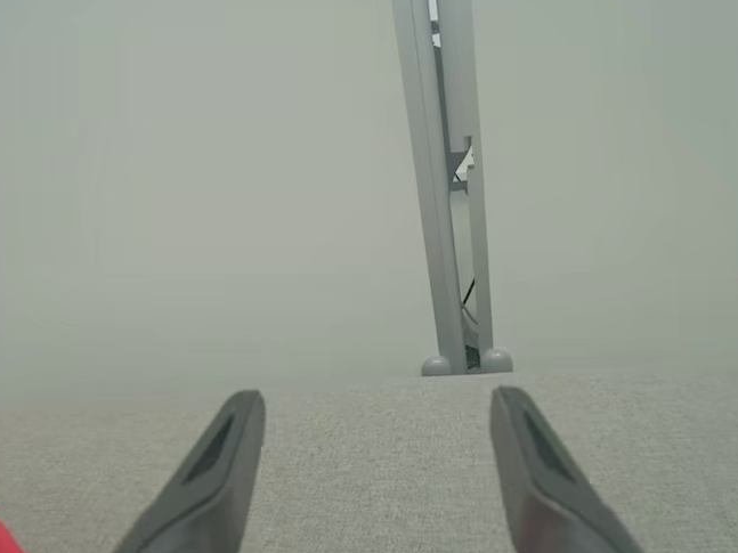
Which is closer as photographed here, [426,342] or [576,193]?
[576,193]

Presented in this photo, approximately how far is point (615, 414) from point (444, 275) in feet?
1.241

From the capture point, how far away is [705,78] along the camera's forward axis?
0.579 metres

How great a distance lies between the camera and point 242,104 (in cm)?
66.8

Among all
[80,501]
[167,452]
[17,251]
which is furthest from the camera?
[17,251]

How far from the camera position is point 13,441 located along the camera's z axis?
1.404 feet

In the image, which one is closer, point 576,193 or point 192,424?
point 192,424

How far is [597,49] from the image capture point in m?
0.591

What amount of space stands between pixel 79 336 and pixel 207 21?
1.501 feet

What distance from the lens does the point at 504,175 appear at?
2.127 feet

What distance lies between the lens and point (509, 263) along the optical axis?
0.678 m

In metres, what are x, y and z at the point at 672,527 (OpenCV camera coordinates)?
(0.137, 0.113, 0.239)

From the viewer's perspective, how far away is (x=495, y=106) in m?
0.628

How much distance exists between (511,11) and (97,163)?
20.00 inches

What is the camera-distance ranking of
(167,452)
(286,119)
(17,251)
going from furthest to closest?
(17,251)
(286,119)
(167,452)

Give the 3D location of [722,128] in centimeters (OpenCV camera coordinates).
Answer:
(35.9, -15.0, 58.8)

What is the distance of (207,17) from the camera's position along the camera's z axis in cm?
64.7

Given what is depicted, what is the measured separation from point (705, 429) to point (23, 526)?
40.0 cm

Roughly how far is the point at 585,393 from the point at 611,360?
1.194 feet

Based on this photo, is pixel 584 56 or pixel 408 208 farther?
pixel 408 208

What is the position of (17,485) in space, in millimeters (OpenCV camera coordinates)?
(-235, 138, 356)

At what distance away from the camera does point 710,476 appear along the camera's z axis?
0.269 meters

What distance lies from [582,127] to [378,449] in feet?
1.459
